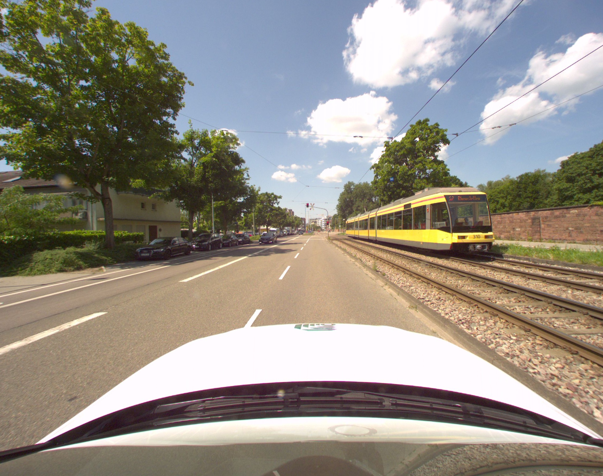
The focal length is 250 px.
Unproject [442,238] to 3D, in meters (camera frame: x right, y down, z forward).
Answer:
(6.51, 0.02, 11.41)

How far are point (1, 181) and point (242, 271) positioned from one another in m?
38.0

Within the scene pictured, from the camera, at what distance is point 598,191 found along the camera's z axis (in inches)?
1661

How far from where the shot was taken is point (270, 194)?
65675 millimetres

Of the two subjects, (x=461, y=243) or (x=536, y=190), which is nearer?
(x=461, y=243)

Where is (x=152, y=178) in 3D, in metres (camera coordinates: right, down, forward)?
(-9.96, -3.97, 17.23)

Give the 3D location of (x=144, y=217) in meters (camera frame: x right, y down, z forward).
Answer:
(-18.41, -2.46, 30.51)

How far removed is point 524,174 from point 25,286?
9897cm

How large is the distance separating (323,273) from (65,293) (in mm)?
7472

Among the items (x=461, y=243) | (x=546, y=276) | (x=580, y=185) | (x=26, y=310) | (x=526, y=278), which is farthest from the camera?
(x=580, y=185)

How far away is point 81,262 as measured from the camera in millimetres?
13456

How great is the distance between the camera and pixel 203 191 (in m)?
28.2

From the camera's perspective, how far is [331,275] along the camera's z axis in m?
8.26

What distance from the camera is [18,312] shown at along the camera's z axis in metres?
5.62

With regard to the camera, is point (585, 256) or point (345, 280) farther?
point (585, 256)

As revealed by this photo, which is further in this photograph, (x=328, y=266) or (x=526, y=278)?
(x=328, y=266)

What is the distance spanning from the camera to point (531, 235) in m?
16.3

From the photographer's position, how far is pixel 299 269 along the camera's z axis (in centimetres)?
983

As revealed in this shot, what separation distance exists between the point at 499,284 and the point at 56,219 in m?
21.6

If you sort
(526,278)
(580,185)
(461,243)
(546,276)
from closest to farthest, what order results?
(546,276) < (526,278) < (461,243) < (580,185)

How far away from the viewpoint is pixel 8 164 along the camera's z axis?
12.9 m

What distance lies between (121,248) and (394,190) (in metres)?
30.8

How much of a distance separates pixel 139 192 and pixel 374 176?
30563 millimetres
